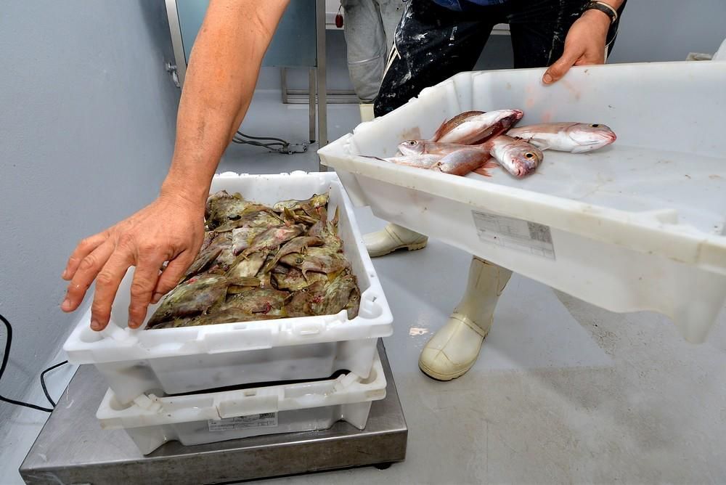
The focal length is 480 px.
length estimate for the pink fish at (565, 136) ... 8 inches.
